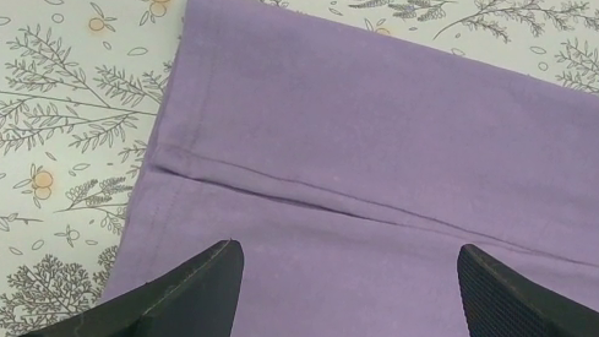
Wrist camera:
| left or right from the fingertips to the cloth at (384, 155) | Right |
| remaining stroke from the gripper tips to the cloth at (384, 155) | 128 mm |
